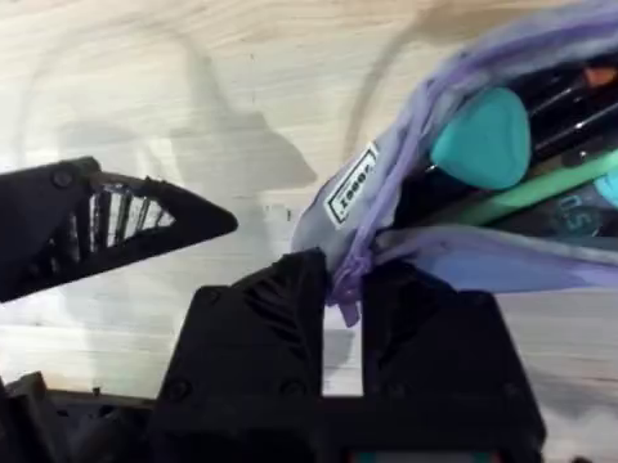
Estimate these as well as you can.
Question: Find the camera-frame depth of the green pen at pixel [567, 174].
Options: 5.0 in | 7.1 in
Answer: 7.1 in

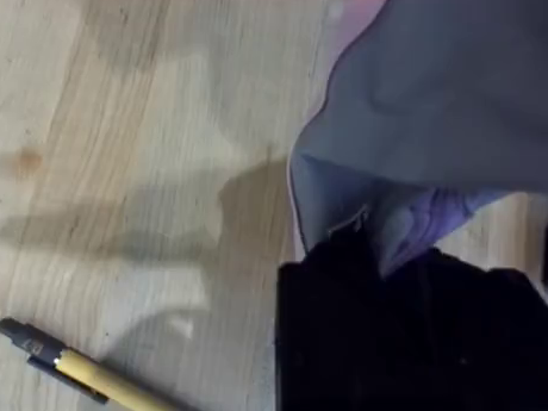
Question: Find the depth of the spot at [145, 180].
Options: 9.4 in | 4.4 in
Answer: 9.4 in

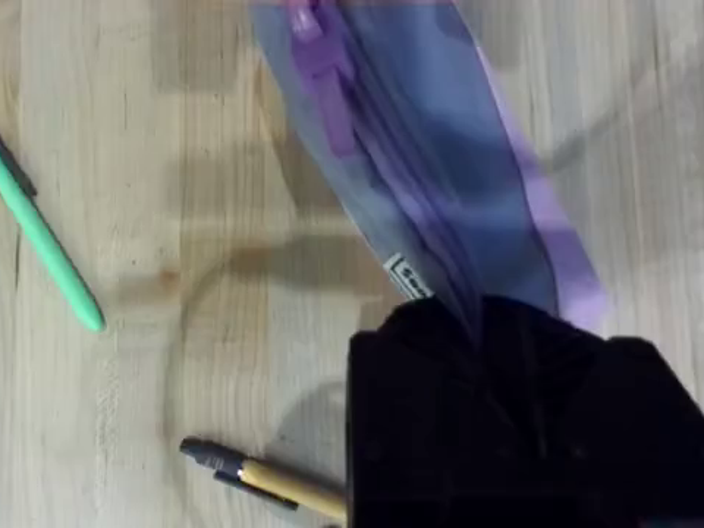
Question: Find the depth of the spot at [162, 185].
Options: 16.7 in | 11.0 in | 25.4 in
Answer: 11.0 in

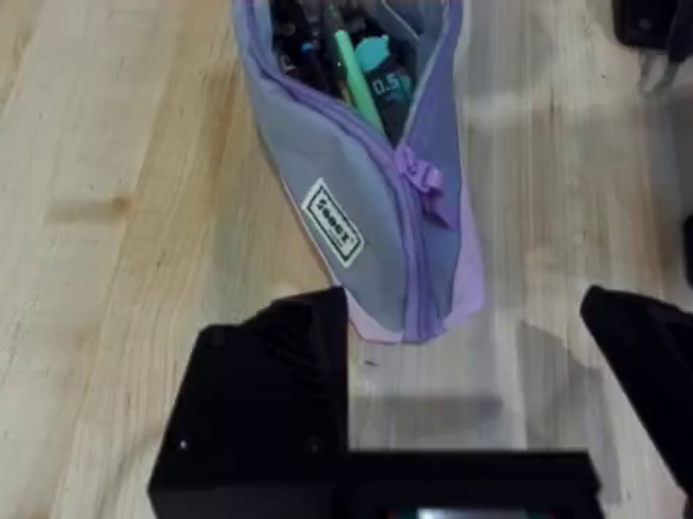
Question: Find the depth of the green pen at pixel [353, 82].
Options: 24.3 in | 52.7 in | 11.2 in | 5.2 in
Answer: 11.2 in

